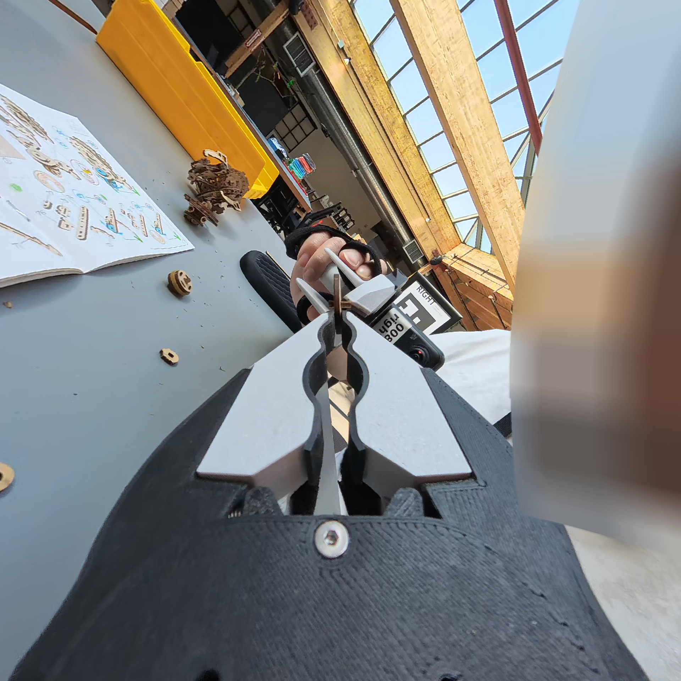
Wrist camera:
Prompt: Quick one: point (274, 447) or point (531, 18), which is farther out from the camera?
a) point (531, 18)
b) point (274, 447)
Response: a

Prompt: How much further from the camera does point (92, 28) appear to be than point (197, 383)?
a) 25.7 cm
b) 58.6 cm
c) 38.8 cm
Response: a

Prompt: Need the closer of point (542, 42) and point (404, 11) to the camera.
a) point (404, 11)
b) point (542, 42)
Response: a

